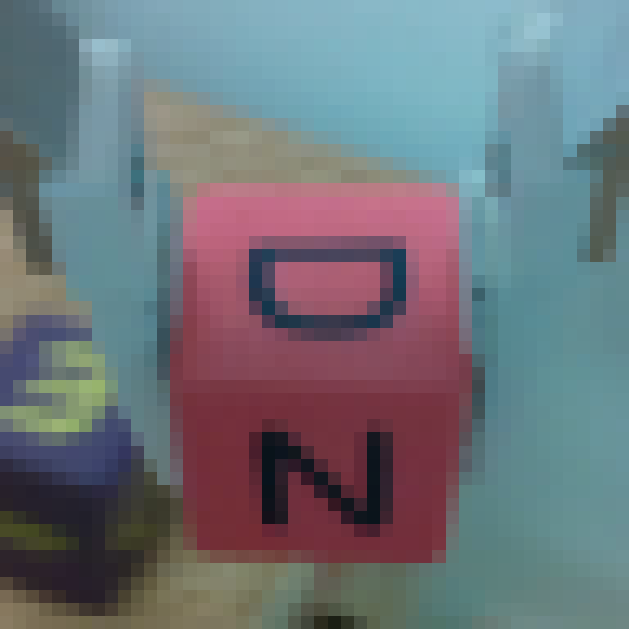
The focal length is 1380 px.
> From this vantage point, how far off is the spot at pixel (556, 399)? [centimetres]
Roughly 44.9 cm
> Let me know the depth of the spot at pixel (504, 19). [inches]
Roughly 15.7 in
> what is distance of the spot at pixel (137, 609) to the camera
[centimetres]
Roughly 25.4 cm
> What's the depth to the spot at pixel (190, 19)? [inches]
Roughly 17.7 in
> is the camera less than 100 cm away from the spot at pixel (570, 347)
Yes
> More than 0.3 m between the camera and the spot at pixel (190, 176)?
Yes
